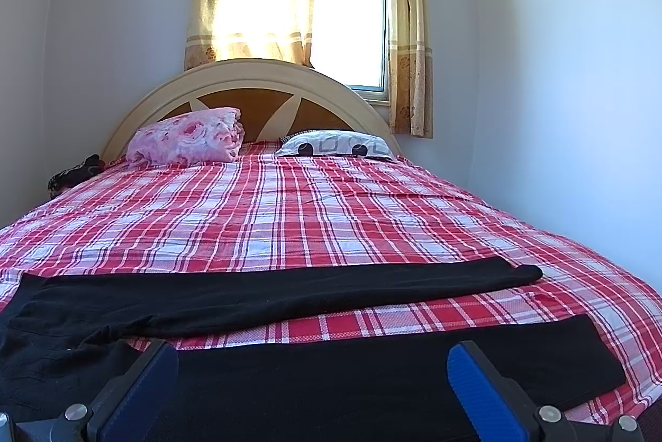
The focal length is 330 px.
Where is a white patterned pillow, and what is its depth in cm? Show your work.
Location: (356, 144)
Edges: (284, 141), (388, 146)
Apparent span = √((388 - 284)² + (146 - 141)²) = 104 px
True span ≈ 52.2 cm
Distance from the camera = focal length · true span / apparent span = 330 · 52.2 / 104 = 165.6 cm
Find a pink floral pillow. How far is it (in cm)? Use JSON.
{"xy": [189, 139], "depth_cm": 133.1}
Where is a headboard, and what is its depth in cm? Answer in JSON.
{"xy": [280, 98], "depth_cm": 176.5}
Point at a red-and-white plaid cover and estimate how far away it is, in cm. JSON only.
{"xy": [260, 211], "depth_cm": 76.6}
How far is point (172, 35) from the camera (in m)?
1.553
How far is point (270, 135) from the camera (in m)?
1.850
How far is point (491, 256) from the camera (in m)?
0.533
